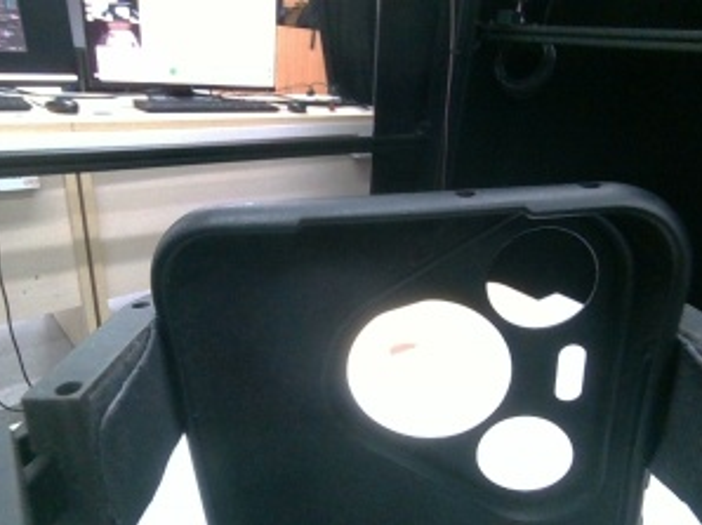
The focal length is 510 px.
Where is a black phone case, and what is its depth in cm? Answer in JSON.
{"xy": [328, 488], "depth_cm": 9.1}
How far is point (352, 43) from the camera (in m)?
2.106
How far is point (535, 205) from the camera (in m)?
0.076
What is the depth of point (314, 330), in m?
0.083
